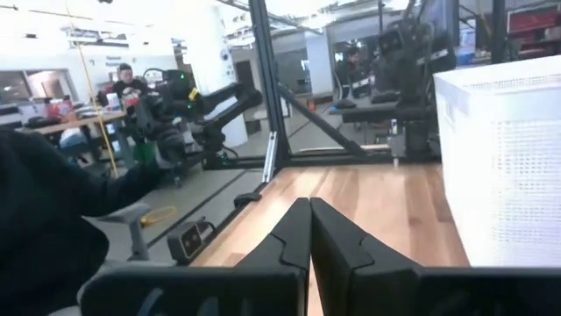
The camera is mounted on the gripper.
Let me know the depth of the spot at (559,137). (Unit: cm) Answer: 21 centimeters.
Which is farther away in this picture, the spot at (37,62) or the spot at (81,109)? Answer: The spot at (37,62).
Is it the spot at (440,222) or the spot at (238,49) that's closer to the camera? Answer: The spot at (440,222).
What is the distance between the camera and the spot at (83,27) (cm)? Answer: 416 centimeters.
From the camera, how far is the spot at (149,55) (cm)? Answer: 454 centimeters.
Length of the straight line joining the spot at (81,109) and the spot at (149,55) (cm)? Answer: 194 centimeters.
